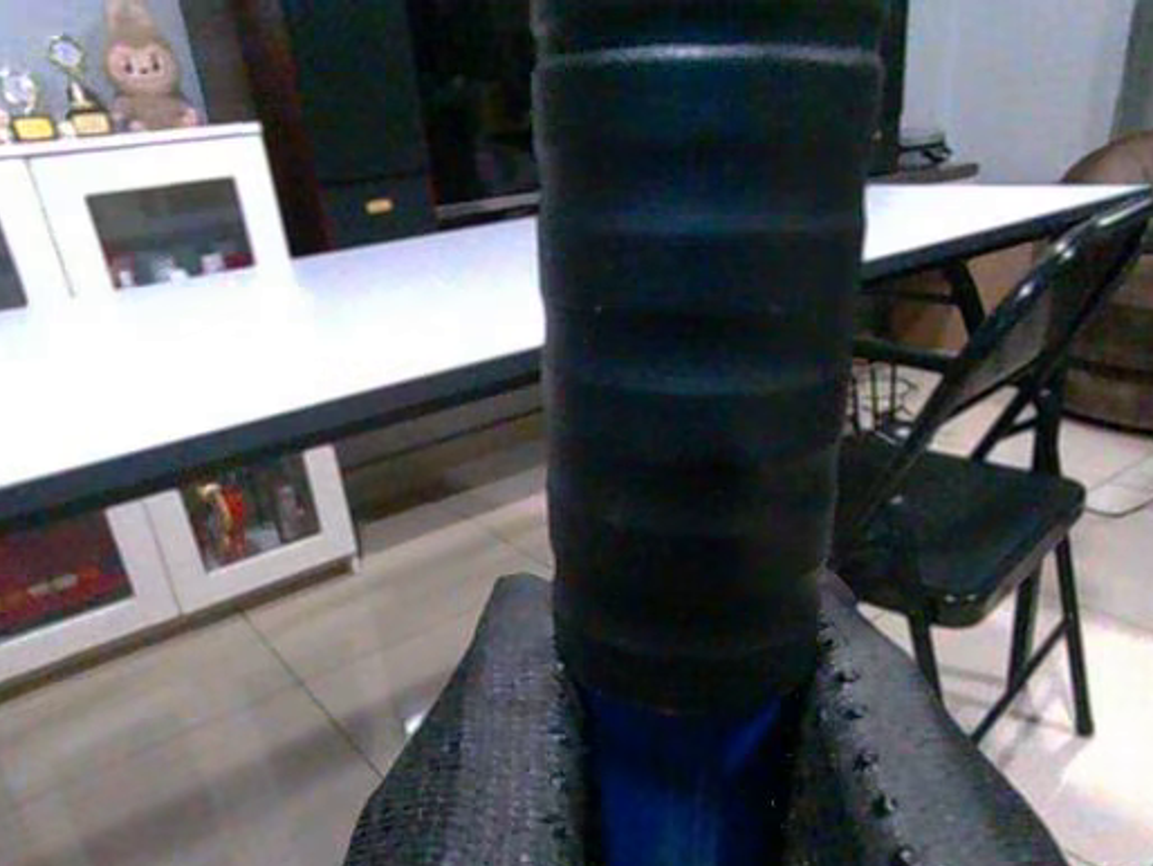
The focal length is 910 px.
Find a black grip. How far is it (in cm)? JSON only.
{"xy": [732, 203], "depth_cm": 5.9}
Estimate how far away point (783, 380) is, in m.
0.062
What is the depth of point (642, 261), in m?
0.060
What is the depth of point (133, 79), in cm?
151.4
